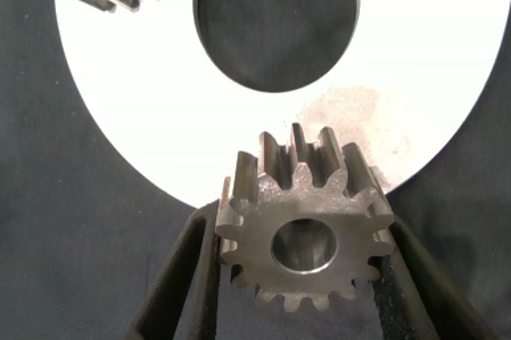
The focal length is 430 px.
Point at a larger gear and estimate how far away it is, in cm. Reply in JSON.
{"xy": [305, 215], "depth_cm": 9.9}
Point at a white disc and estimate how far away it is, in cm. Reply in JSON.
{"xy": [179, 117], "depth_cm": 14.4}
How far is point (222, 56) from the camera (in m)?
0.14
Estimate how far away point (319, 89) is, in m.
0.14
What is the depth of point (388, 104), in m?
0.14
